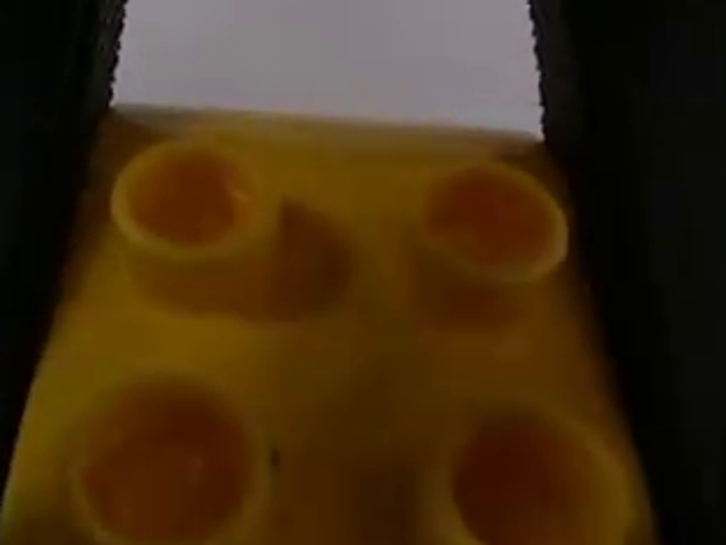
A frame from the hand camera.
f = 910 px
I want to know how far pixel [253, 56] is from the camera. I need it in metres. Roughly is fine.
about 0.16m

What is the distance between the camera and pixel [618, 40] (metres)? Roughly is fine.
about 0.06m

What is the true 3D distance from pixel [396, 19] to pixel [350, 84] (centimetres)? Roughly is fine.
about 2cm

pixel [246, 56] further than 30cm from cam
no

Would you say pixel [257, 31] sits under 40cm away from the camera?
yes

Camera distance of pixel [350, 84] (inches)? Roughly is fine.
about 6in

